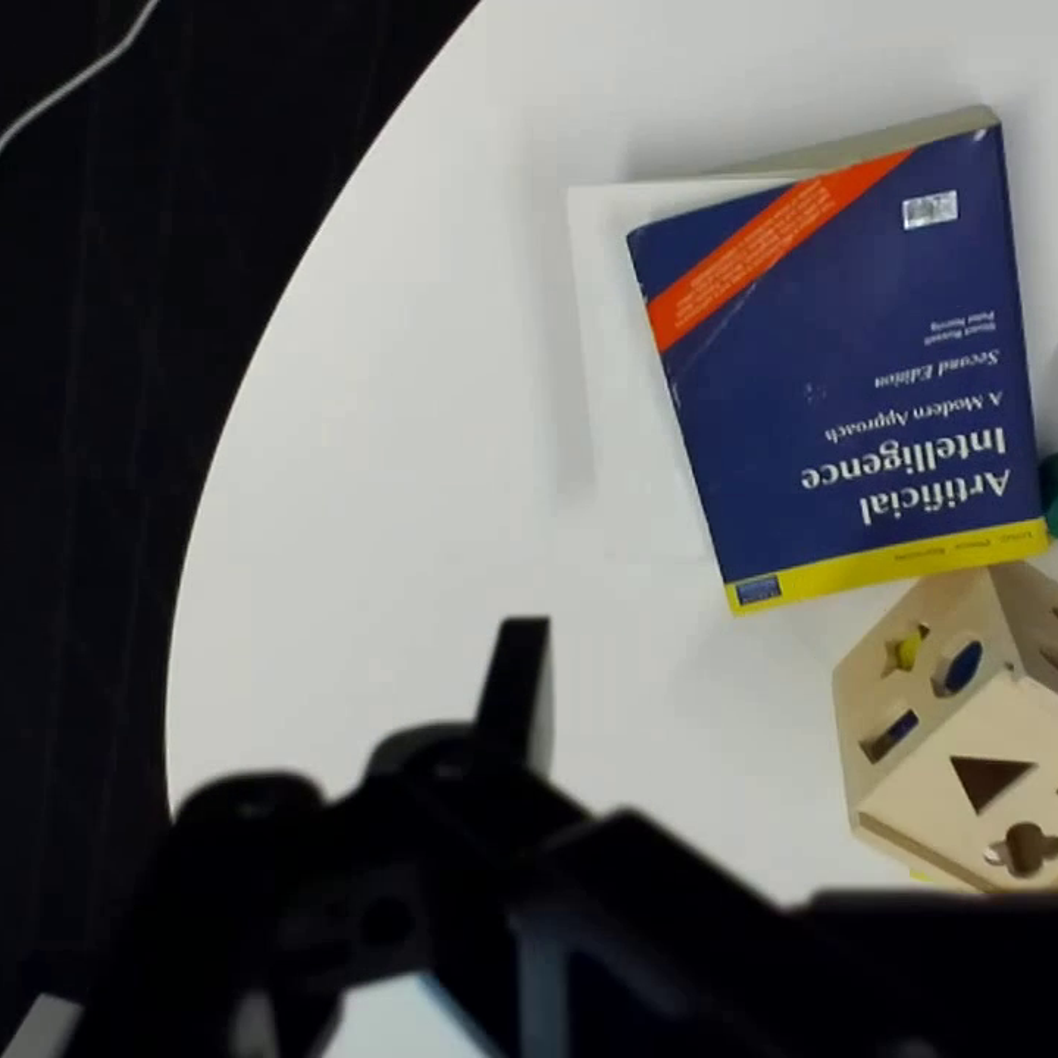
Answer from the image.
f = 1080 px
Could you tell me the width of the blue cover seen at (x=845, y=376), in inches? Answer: 7
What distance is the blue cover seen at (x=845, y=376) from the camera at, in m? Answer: 0.57
